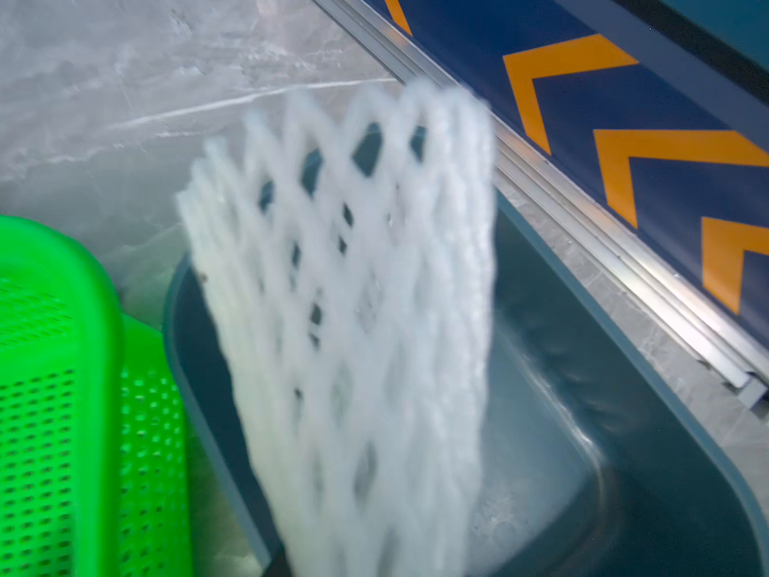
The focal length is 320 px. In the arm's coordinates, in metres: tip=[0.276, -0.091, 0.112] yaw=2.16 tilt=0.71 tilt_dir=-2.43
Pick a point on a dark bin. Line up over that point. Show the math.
Dark bin: at (613, 448)
Where the gripper would land: (384, 418)
Offset right in the image ≈ 0.120 m
Offset up in the image ≈ -0.011 m
Image right, in the arm's axes = (cos(yaw), sin(yaw)) = (cos(2.16), sin(2.16)) = (-0.556, 0.831)
Image up, in the arm's axes = (-sin(yaw), cos(yaw)) = (-0.831, -0.556)
Move = offset right × image right + offset up × image up = 0.120 × (-0.556, 0.831) + (-0.011) × (-0.831, -0.556) = (-0.058, 0.106) m
New position = tip + move = (0.276, -0.091) + (-0.058, 0.106) = (0.218, 0.015) m
Length of the move = √((-0.058)² + 0.106²) = 0.121 m
Lined up to begin with (within 0.02 m)? 0.121 ≥ 0.02, so no
